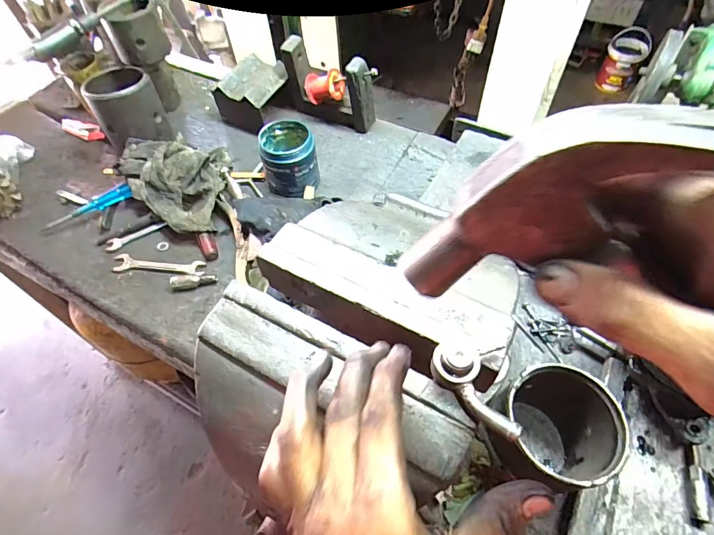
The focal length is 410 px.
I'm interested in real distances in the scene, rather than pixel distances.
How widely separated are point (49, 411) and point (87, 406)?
0.126 m

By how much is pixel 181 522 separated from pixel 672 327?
1.402m

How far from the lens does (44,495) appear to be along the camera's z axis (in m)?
1.258

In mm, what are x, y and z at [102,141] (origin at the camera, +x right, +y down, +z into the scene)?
(-529, -264, 855)

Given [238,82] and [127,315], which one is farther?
[238,82]

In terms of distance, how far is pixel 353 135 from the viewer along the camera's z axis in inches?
32.28

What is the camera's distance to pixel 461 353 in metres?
0.243

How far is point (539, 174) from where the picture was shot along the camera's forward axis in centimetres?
13.9

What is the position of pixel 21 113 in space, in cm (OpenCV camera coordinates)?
(-75.3, -34.7, 92.2)

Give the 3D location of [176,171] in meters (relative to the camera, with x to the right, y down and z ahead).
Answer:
(-0.304, -0.161, 0.691)

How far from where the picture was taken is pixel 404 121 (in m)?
1.070

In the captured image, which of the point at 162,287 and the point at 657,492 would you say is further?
the point at 162,287

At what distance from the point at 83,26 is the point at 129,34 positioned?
6.5 centimetres

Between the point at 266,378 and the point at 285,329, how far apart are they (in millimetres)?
35

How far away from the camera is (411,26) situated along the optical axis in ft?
6.201

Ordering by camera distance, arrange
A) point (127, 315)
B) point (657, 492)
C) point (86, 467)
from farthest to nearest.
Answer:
point (86, 467) → point (127, 315) → point (657, 492)

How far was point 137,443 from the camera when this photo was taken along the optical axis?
129.8cm

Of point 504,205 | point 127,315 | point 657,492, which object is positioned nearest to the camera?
point 504,205

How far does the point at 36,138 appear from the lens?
85.6 cm

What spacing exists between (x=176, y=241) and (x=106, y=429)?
104.7cm

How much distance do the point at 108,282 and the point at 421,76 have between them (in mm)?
1878

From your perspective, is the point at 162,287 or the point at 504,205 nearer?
the point at 504,205

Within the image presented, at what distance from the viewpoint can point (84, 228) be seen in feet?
2.360
